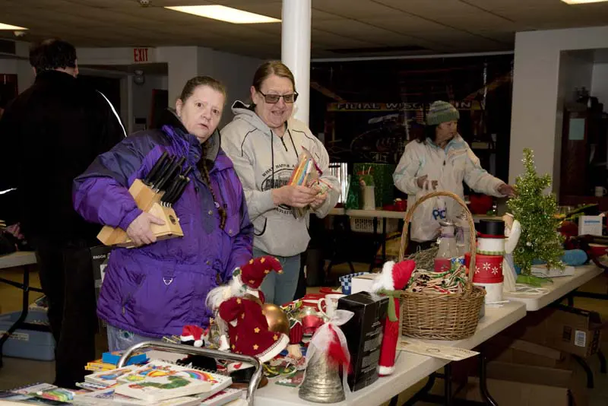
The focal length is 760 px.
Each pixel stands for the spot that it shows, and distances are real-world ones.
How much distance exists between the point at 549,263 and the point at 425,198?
4.45ft

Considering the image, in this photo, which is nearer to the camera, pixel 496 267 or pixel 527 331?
pixel 496 267

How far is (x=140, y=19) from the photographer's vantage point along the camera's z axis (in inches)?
333

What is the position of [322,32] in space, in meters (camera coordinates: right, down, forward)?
(0.22, -2.02, 8.96)

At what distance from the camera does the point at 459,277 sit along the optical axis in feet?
8.08

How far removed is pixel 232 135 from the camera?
3.18 metres

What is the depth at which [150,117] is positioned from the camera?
1330 centimetres

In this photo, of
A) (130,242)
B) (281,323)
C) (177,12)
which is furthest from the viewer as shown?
(177,12)

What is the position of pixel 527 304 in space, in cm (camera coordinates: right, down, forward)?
(92, 42, 311)

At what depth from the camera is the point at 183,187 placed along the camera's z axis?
2338 millimetres

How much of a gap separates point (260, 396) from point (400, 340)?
0.65 metres

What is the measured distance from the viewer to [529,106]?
8992mm

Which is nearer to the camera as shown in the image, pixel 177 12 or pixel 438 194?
pixel 438 194

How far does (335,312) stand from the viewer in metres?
1.81

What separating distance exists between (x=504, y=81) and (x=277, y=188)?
8.05 m

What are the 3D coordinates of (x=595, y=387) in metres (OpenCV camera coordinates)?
(1.83, 1.15, 4.75)

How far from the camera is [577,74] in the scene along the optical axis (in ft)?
32.2

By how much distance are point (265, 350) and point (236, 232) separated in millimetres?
723

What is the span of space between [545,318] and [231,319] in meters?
2.42

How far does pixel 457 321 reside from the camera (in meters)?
2.38

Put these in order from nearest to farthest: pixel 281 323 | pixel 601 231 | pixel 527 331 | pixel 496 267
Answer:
pixel 281 323
pixel 496 267
pixel 527 331
pixel 601 231

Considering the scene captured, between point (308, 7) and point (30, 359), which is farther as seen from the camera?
point (30, 359)

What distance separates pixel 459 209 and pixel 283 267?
265 cm
